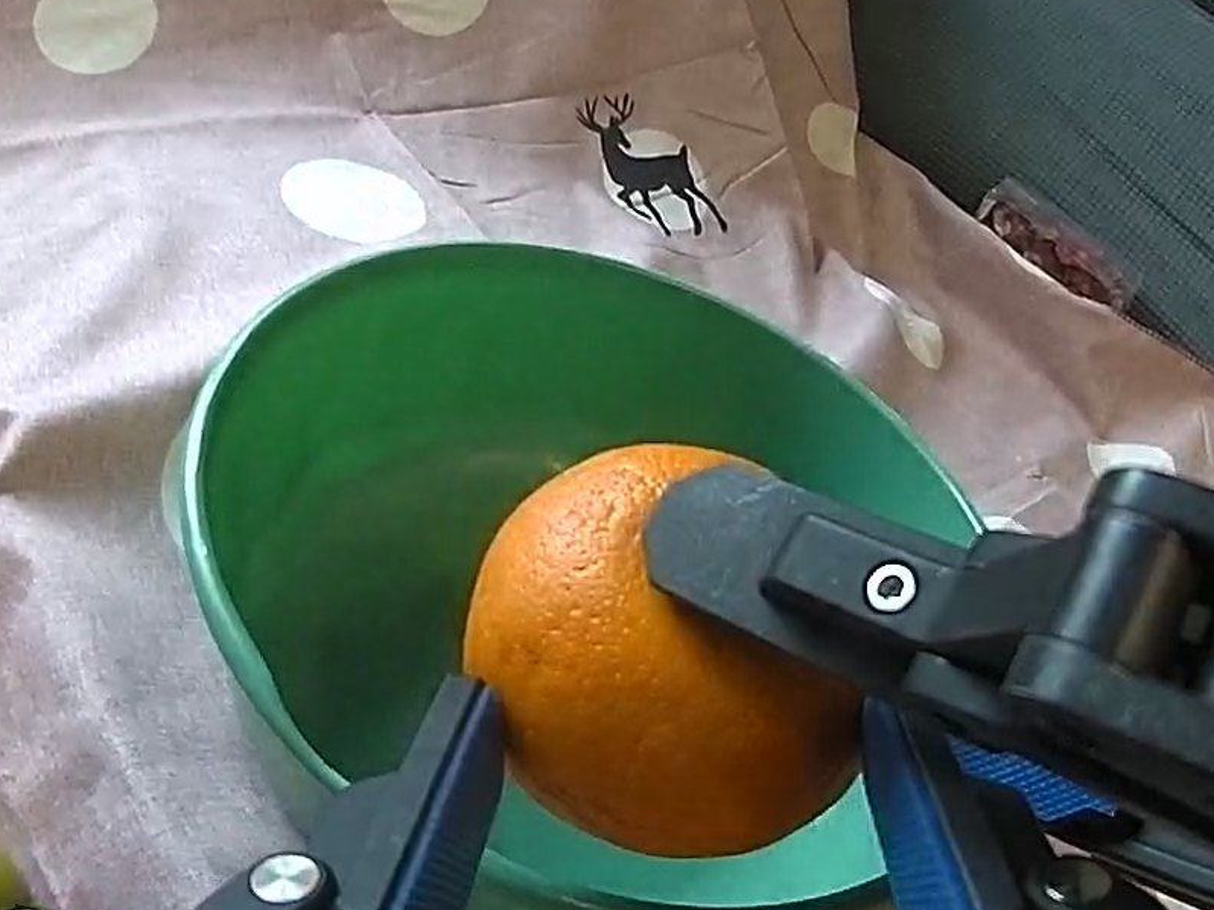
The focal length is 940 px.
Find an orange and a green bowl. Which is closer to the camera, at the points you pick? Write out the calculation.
Orange: at (676, 737), depth ≈ 10.4 cm
Green bowl: at (371, 428), depth ≈ 24.9 cm
Compare the depths: 10.4 < 24.9
Closer to the camera: orange
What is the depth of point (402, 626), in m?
0.232
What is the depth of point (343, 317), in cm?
21.9
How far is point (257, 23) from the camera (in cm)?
39.7
